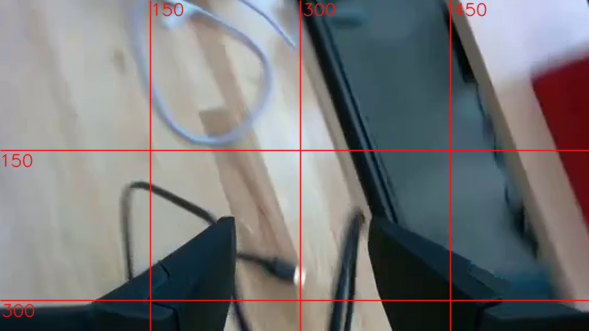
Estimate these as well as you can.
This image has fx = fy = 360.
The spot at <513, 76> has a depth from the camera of 75.7 centimeters.
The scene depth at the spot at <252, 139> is 33.0 centimeters.
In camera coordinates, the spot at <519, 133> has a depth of 72.3 centimeters.
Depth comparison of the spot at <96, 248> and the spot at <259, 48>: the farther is the spot at <259, 48>.
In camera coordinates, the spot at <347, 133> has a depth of 38.8 centimeters.
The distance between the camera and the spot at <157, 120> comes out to 28.7 centimeters.
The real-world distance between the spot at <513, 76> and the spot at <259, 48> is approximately 62.6 centimeters.
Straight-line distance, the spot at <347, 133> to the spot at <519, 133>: 50.8 centimeters.
